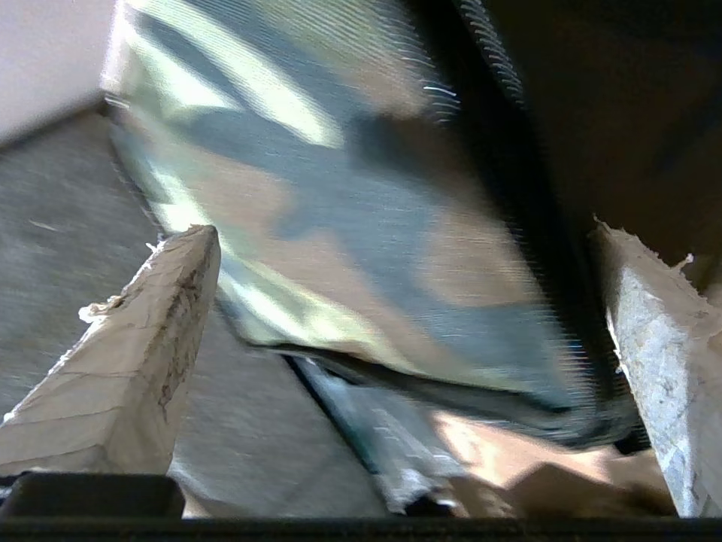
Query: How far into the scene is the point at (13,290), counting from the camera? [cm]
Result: 53.9 cm
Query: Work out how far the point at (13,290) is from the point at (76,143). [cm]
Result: 18.3 cm
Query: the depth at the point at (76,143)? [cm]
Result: 57.1 cm
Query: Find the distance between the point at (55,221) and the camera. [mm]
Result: 558 mm
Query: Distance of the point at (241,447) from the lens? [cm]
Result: 70.5 cm
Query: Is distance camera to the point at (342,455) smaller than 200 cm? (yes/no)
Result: yes
